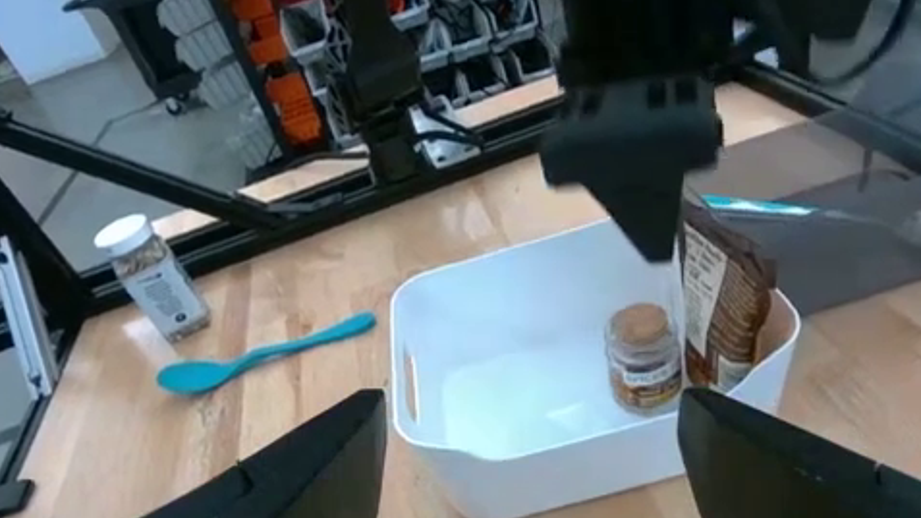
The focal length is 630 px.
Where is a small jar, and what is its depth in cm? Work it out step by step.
Pixel: (641, 339)
Edges: (608, 363), (679, 355)
Apparent size = √((679 - 608)² + (363 - 355)²) = 71 px
Real size ≈ 3.8 cm
Depth = focal length · real size / apparent size = 630 · 3.8 / 71 = 33.7 cm
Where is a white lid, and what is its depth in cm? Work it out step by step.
Pixel: (122, 236)
Edges: (98, 248), (148, 223)
Apparent size = √((148 - 98)² + (248 - 223)²) = 56 px
Real size ≈ 4.2 cm
Depth = focal length · real size / apparent size = 630 · 4.2 / 56 = 47.2 cm
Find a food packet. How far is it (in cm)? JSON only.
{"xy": [726, 271], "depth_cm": 28.3}
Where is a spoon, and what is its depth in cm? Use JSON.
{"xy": [186, 377], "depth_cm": 48.9}
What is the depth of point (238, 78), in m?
2.510
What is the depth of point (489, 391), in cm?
40.5
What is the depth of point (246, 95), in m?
2.565
